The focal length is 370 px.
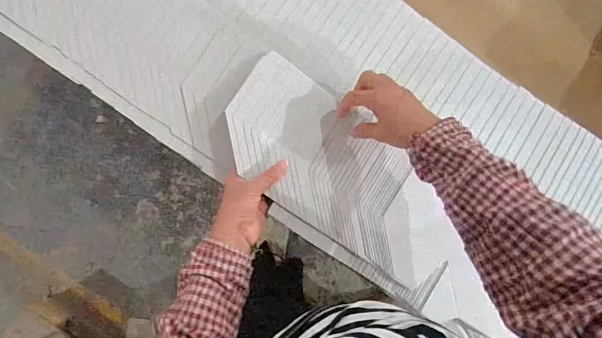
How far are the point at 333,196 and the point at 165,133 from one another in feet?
0.80

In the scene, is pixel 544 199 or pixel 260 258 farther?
pixel 260 258

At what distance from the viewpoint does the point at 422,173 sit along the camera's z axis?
0.42 meters

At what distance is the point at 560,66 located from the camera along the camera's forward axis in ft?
1.97

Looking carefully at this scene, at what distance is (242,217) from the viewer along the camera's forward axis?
1.454ft

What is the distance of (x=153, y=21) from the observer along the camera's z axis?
50.1 centimetres

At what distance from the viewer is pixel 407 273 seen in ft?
1.71

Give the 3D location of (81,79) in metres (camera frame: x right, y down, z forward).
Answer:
(-0.291, -0.118, 0.495)

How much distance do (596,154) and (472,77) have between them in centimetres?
23.3

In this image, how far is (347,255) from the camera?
0.52m

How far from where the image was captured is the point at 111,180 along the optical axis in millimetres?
1295

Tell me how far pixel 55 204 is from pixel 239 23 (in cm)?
115.4

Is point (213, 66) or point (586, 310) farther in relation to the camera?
point (213, 66)

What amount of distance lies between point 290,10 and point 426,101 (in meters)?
0.24

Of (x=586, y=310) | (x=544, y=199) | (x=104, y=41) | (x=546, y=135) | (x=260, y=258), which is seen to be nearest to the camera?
(x=586, y=310)

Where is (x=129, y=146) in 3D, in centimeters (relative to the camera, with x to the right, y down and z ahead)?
(-58.9, -7.6, 128.9)

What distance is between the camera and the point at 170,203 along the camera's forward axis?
1.29m

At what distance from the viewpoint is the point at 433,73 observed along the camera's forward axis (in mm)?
568

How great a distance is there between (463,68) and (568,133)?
196mm

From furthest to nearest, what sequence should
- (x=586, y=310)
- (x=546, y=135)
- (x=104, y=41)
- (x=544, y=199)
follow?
(x=546, y=135), (x=104, y=41), (x=544, y=199), (x=586, y=310)

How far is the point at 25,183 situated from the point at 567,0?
5.207ft

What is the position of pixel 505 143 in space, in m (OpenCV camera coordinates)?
(0.316, -0.040, 0.577)

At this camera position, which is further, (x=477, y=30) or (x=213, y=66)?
(x=477, y=30)
